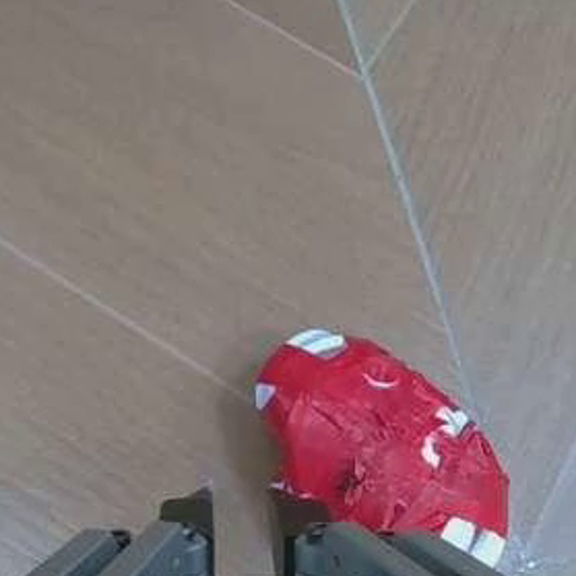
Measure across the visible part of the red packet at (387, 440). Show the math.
Actual size ≈ 8.5 cm
Opposite edges: (254, 400), (507, 477)
Size in pixels = sqrt((507 - 254)^2 + (477 - 400)^2) = 264 px
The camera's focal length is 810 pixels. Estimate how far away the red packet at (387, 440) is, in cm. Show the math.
Distance = focal length * actual size / size in pixels = 810 * 8.5 / 264 = 26.1 cm
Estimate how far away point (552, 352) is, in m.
0.307
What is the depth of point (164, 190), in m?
0.311
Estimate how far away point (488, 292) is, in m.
0.312
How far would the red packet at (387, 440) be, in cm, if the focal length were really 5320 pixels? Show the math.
Distance = focal length * actual size / size in pixels = 5320 * 8.5 / 264 = 171.3 cm
